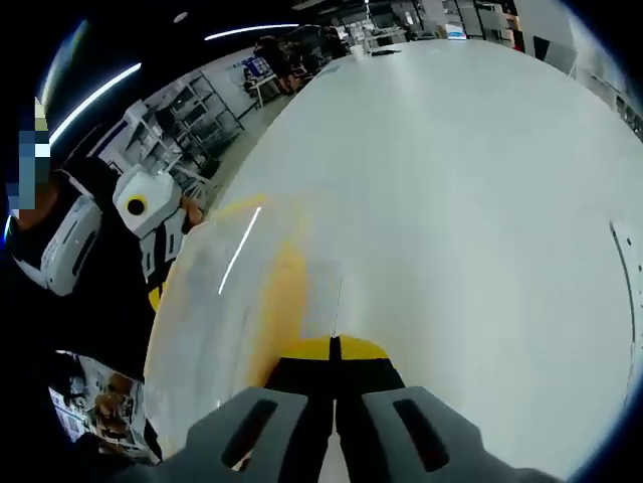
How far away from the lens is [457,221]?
16.0cm

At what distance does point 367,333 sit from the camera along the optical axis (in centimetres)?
14.6

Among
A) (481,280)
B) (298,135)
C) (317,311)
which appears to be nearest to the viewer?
(481,280)

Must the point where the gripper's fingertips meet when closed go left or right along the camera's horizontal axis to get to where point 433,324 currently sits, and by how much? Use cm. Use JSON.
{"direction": "right", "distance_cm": 5.8}

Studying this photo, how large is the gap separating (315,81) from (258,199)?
809 mm

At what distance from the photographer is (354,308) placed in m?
0.161

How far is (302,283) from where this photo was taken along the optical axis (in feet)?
0.641

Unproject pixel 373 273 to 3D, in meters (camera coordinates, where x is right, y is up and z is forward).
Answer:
(0.032, -0.023, 0.171)

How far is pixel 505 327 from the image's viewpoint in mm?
102

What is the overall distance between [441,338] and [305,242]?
6.24 inches

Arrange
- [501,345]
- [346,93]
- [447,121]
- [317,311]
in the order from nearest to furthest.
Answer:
[501,345]
[317,311]
[447,121]
[346,93]

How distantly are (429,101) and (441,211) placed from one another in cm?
26.8

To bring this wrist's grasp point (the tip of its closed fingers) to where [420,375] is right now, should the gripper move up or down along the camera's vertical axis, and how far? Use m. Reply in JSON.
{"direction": "down", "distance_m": 0.032}

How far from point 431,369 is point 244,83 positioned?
23.502ft

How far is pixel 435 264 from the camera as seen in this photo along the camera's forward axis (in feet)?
0.497

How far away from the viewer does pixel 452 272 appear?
0.466 feet

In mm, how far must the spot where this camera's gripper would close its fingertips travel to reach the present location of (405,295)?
51

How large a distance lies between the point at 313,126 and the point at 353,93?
17.7 centimetres

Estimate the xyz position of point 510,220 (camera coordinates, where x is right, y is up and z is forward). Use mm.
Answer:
(155, 22, 136)

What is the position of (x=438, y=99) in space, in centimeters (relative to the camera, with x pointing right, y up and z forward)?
(19.2, 26.8, 28.4)

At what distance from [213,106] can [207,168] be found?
203.2 centimetres

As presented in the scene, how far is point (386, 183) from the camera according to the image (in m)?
0.219

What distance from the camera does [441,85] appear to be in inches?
12.39

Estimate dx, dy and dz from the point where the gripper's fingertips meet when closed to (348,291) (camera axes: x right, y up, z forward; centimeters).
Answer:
(0.0, 1.8, 4.4)

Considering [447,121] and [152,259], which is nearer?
[152,259]

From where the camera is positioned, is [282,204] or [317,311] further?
[282,204]
